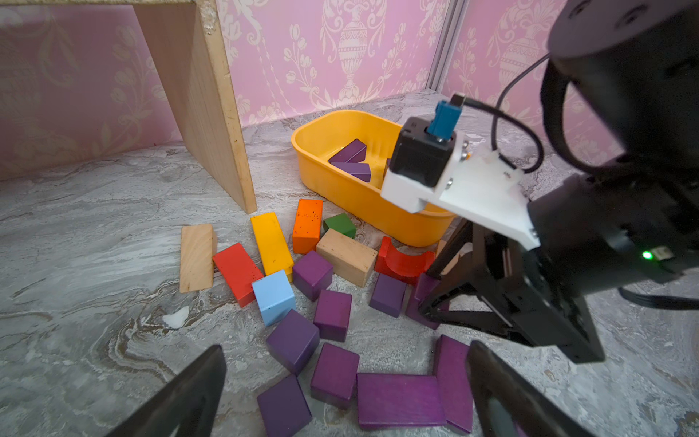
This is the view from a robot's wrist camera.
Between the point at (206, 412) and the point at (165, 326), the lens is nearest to the point at (206, 412).
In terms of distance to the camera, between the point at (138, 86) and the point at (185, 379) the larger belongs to the point at (138, 86).
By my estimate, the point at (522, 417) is 0.066 meters from the camera.
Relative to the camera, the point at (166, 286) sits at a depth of 0.241 meters.
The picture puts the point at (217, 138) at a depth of 0.277 meters.
